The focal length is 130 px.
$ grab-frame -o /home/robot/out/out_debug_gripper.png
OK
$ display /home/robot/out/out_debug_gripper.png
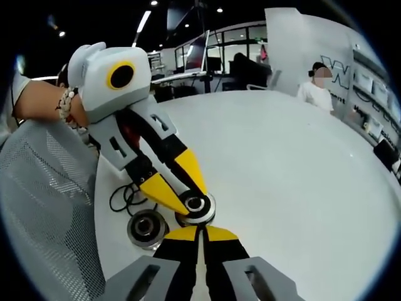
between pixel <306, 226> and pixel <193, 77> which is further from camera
Pixel <193, 77>.
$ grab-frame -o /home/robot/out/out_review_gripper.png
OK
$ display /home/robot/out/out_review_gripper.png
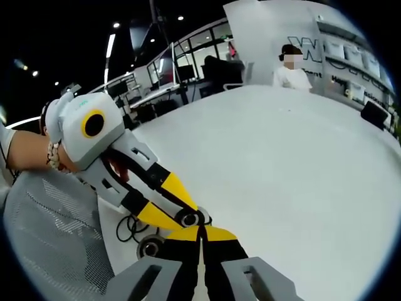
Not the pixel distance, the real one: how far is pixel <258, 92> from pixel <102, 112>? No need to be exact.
Approximately 74 centimetres.
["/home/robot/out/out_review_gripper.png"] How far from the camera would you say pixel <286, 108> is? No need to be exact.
Approximately 39 centimetres.
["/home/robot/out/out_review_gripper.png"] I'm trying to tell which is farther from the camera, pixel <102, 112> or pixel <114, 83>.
Pixel <114, 83>.
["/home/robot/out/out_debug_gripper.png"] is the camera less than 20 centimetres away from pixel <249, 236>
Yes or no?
Yes.
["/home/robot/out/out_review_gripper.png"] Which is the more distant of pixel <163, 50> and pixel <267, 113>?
Pixel <163, 50>.
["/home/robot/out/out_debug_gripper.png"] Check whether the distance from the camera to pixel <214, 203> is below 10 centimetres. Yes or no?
No.
